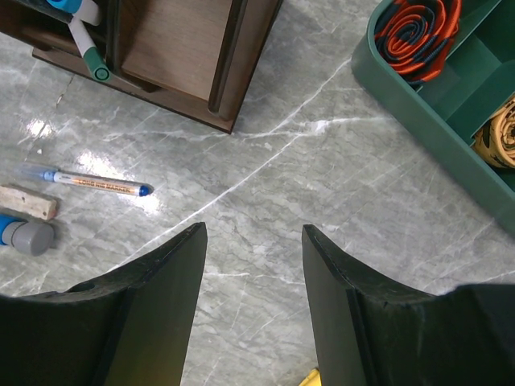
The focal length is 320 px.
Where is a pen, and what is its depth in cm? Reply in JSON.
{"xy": [29, 170], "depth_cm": 31.5}
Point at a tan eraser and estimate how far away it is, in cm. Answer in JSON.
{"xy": [17, 199], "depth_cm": 31.1}
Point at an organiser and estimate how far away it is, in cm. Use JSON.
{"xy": [449, 106], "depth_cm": 31.0}
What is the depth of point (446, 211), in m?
0.326
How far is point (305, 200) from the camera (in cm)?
32.4
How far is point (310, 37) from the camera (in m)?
0.304
